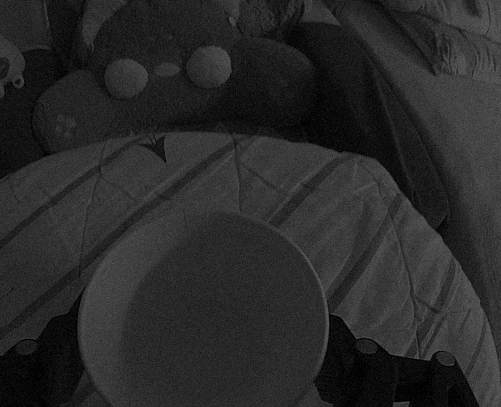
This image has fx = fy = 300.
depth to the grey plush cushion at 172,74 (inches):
22.6
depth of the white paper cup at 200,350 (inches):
4.6
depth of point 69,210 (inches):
7.4
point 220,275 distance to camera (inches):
4.3
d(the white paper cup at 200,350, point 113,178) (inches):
5.7
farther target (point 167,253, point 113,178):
point 113,178
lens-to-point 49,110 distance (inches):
19.9
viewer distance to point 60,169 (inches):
8.1
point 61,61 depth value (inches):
23.8
